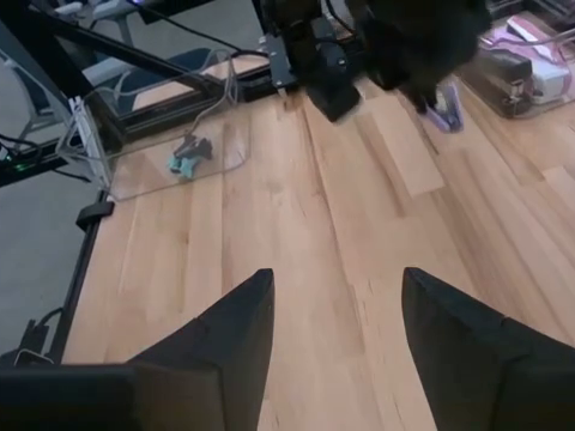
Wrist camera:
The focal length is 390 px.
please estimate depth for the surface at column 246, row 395 approx. 7.3 centimetres
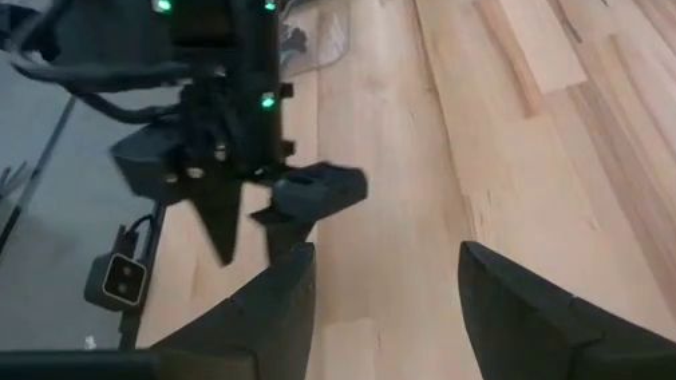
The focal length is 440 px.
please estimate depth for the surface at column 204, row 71 approx. 24.6 centimetres
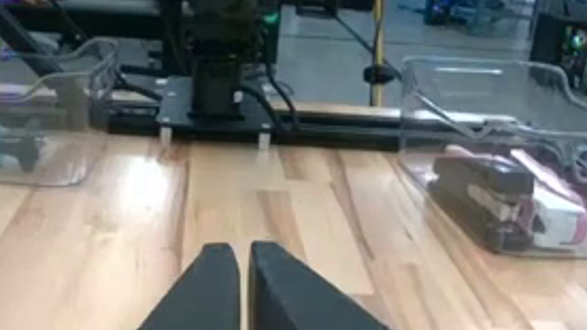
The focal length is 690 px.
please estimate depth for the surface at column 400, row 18 approx. 572.6 centimetres
